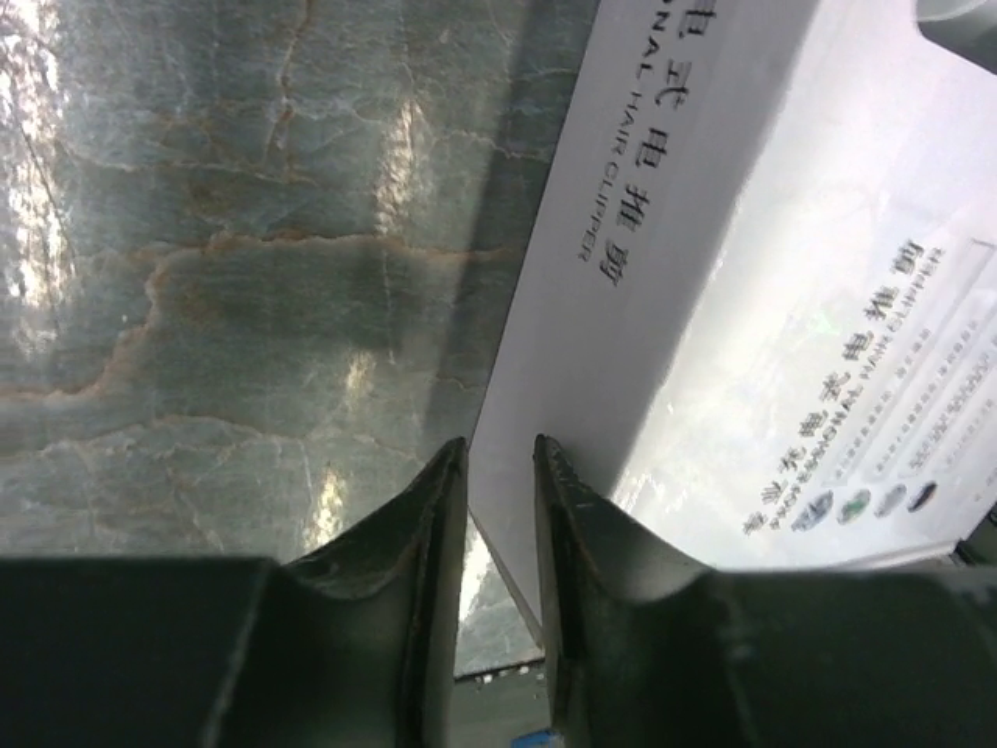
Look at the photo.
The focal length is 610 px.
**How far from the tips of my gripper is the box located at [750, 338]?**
6.3 centimeters

